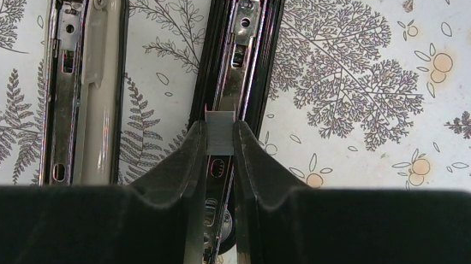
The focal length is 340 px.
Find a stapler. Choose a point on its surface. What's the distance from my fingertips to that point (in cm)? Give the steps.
Where the fingertips would meet: at (221, 129), depth ~ 14.9 cm
Stapler: at (86, 26), depth ~ 15.5 cm
Ahead = object depth - fingertip depth = 15.5 - 14.9 = 0.6 cm
Right of the fingertips ~ -6.3 cm
Down from the fingertips ~ -4.7 cm
Straight-line distance = sqrt(ahead**2 + right**2 + down**2) = sqrt(0.6**2 + (-6.3)**2 + (-4.7)**2) = 7.9 cm
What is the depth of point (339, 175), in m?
0.192
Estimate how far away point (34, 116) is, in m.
0.192
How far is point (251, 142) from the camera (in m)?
0.115
